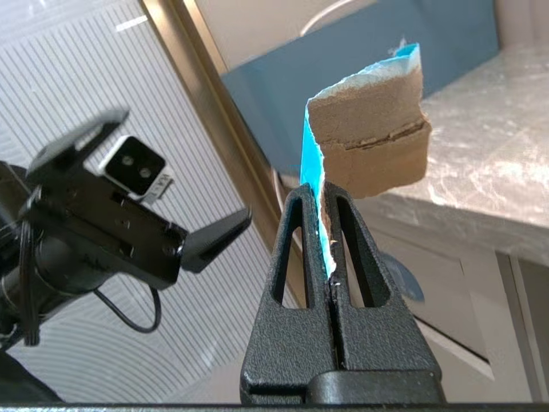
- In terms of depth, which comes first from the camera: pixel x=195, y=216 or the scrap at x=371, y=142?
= scrap at x=371, y=142
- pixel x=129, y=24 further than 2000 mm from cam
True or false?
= false
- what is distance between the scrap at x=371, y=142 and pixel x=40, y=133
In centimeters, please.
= 71.2
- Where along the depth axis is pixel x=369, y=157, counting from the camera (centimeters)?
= 14.5
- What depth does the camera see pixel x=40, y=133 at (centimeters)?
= 67.5
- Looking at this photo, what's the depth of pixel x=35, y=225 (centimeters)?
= 24.3
